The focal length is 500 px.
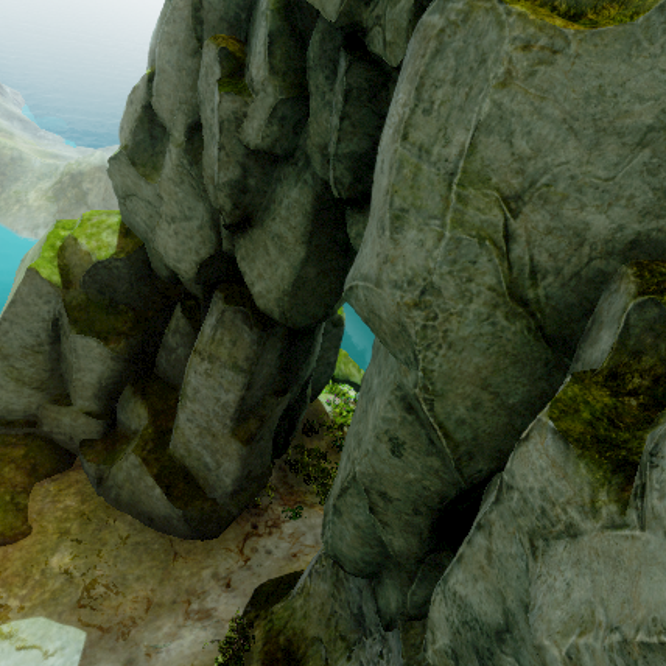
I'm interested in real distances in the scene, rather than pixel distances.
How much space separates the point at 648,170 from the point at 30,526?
1565 cm

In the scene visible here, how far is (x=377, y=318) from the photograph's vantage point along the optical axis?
4.19 metres

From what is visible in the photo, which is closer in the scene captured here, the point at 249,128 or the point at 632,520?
the point at 632,520

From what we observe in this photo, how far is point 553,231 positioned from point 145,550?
548 inches

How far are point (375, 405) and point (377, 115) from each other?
3779mm

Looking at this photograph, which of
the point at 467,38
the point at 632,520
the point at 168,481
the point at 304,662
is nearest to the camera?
the point at 632,520

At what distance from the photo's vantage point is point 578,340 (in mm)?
3773

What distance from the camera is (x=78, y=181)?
44313mm

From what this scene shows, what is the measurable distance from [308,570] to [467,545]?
6.07 metres

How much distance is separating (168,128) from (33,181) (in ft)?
137

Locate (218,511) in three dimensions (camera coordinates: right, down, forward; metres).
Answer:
(-3.09, 4.80, 14.35)

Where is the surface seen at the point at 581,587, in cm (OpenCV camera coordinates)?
(119, 120, 245)

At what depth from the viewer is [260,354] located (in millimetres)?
12583

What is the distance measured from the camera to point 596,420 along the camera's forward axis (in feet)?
9.02

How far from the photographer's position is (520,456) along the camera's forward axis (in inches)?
114

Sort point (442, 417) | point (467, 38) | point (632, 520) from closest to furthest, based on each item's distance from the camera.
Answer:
point (632, 520)
point (467, 38)
point (442, 417)

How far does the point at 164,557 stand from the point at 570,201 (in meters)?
13.9

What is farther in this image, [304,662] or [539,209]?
[304,662]

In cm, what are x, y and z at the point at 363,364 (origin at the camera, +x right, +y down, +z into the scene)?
(306, 286, 4877)

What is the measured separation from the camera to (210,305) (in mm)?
12992

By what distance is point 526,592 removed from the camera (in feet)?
9.91

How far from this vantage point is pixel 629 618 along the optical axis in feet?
6.87

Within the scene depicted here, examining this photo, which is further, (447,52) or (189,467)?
(189,467)
